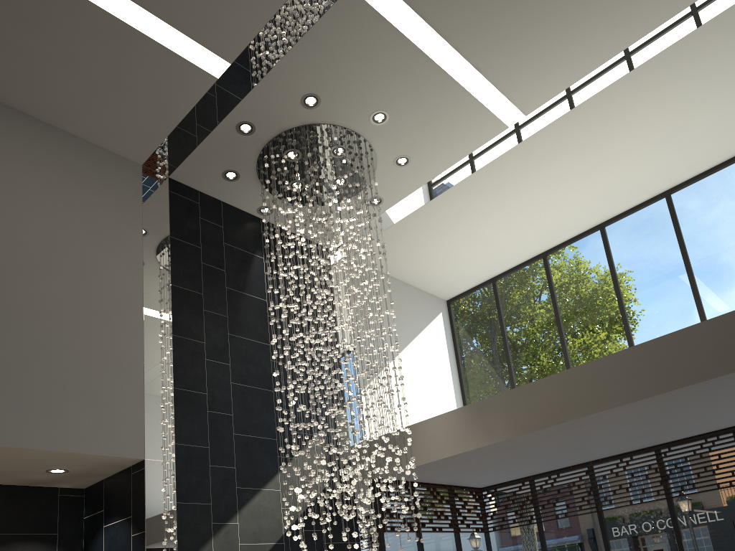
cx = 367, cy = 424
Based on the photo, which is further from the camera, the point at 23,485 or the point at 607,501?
the point at 607,501

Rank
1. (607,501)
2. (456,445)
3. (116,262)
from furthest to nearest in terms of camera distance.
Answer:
1. (607,501)
2. (456,445)
3. (116,262)

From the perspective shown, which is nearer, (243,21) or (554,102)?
(243,21)

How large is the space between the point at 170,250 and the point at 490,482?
5.18m

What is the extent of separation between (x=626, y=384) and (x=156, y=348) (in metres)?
4.39

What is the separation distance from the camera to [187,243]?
6556 millimetres

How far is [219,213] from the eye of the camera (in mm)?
7012

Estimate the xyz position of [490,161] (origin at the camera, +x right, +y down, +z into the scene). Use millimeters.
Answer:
(1380, -2950, 6938)

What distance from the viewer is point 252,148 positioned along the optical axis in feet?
20.8

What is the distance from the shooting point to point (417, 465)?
7129 millimetres

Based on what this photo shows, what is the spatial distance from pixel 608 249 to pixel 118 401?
255 inches

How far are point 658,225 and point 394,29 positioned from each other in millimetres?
4458

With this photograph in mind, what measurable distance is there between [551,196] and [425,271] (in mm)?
2108

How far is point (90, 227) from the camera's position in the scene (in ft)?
19.0

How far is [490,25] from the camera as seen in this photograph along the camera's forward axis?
5.27 m

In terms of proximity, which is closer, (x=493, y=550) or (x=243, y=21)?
(x=243, y=21)

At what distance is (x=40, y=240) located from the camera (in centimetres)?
539

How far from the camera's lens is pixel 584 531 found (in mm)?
8047

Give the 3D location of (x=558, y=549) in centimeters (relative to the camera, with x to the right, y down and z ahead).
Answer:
(255, 167, 826)

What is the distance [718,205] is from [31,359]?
7.63 metres

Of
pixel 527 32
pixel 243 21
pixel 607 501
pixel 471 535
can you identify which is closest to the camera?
pixel 243 21

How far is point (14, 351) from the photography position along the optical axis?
4.98m

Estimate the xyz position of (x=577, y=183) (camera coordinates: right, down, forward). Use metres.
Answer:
(2.55, -2.92, 7.50)
